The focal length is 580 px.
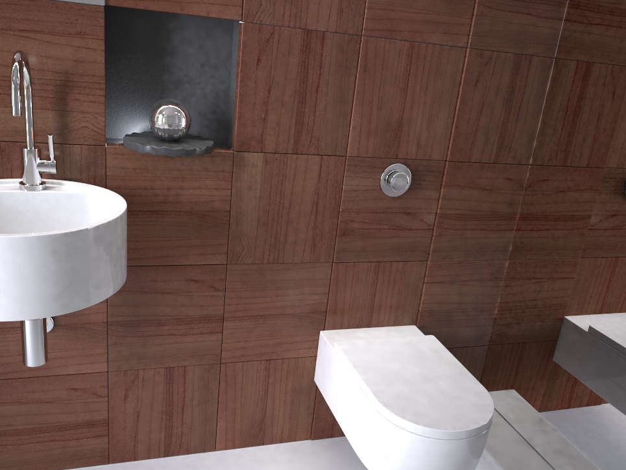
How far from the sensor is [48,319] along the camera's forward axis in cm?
148

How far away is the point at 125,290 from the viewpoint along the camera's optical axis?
60.4 inches

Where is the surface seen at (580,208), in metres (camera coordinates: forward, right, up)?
(1.60, 0.74, 0.07)

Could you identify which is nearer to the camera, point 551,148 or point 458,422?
point 458,422

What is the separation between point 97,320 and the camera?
1.54 meters

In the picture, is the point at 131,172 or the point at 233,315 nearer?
the point at 131,172

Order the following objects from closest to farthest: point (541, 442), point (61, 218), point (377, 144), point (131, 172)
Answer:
1. point (61, 218)
2. point (131, 172)
3. point (377, 144)
4. point (541, 442)

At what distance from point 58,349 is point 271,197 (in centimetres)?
70

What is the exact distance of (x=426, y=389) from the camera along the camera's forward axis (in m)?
1.47

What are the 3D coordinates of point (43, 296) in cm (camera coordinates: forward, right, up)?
(107, -50, -12)

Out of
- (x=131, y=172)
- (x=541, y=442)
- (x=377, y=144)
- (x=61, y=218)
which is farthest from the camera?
(x=541, y=442)

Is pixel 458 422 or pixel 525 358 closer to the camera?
pixel 458 422

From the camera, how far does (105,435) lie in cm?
166

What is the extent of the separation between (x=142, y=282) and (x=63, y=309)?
0.45 m

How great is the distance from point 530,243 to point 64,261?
1351 millimetres

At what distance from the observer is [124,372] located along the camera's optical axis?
63.5 inches

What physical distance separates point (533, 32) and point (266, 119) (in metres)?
0.81

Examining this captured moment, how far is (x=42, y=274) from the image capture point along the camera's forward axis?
1050 millimetres

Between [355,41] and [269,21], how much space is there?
234 millimetres

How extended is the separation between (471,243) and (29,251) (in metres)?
1.29

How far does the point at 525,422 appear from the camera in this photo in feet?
5.96

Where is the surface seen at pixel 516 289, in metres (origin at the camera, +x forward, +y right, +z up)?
(1.86, 0.65, -0.18)

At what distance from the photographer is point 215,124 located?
158 cm
